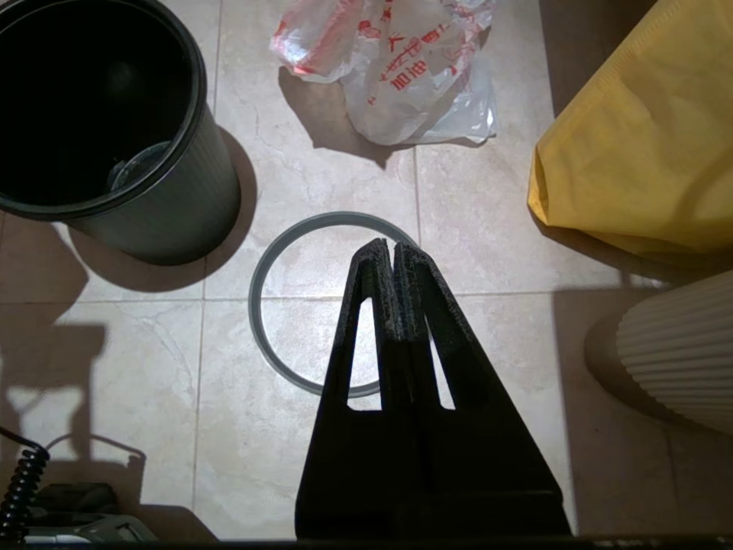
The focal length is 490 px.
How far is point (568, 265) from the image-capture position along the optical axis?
0.698 meters

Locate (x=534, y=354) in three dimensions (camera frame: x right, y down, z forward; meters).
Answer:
(0.227, 0.108, 0.670)

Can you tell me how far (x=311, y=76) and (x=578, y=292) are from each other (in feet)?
1.501

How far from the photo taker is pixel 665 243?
58.8 cm

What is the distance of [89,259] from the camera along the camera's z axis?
0.698 meters

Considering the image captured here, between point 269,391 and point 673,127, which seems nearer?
point 673,127

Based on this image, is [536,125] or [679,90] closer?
[679,90]

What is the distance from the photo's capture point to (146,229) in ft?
1.722

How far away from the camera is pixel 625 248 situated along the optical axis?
66.1 cm

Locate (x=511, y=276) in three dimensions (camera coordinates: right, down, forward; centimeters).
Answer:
(20.2, 0.3, 69.4)

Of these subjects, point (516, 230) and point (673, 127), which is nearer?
point (673, 127)

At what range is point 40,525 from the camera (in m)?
0.404

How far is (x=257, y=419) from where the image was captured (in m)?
0.646

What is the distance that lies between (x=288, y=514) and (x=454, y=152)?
1.811 feet

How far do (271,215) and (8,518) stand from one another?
46.1 centimetres

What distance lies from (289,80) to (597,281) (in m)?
0.545

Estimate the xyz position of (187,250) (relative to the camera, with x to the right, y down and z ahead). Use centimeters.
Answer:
(-23.9, -3.3, 64.4)

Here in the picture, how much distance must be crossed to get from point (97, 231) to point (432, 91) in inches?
16.39

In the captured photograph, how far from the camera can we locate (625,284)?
69.3cm

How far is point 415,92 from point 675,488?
599 mm

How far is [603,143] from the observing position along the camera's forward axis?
55.5 cm
